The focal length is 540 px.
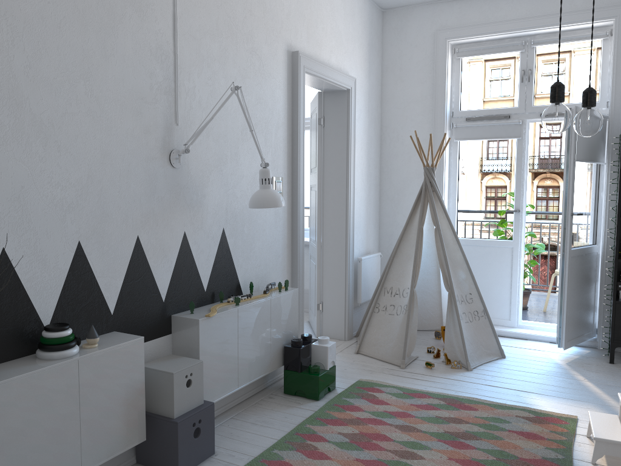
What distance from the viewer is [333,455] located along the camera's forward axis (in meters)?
2.52

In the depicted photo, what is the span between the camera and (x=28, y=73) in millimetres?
1956

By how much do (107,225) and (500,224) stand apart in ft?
11.6

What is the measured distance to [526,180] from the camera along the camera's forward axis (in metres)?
4.65

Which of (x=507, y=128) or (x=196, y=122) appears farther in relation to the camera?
(x=507, y=128)

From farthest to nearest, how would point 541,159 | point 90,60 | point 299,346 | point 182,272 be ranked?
point 541,159, point 299,346, point 182,272, point 90,60

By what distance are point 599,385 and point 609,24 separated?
275cm

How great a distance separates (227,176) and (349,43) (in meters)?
1.98

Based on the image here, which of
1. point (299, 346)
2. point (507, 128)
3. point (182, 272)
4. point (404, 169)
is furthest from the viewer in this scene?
point (404, 169)

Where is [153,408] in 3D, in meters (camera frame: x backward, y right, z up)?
(-2.40, -0.70, -0.76)

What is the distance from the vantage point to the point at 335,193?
4434mm

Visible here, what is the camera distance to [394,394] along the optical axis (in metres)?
3.30

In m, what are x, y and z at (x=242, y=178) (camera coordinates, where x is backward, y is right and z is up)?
(-3.15, -0.40, 0.35)

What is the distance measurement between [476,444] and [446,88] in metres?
3.16

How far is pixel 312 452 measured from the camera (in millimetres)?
2545

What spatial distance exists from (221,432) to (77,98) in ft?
5.73

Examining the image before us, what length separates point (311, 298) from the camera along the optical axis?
4952 mm

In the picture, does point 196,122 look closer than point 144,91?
No

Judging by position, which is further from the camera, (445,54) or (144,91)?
(445,54)

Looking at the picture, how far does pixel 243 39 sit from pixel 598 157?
9.54 feet

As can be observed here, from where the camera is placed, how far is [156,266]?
2.56m

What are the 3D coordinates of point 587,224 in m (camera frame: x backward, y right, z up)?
(-4.20, 2.16, 0.10)

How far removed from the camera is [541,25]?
14.2 feet
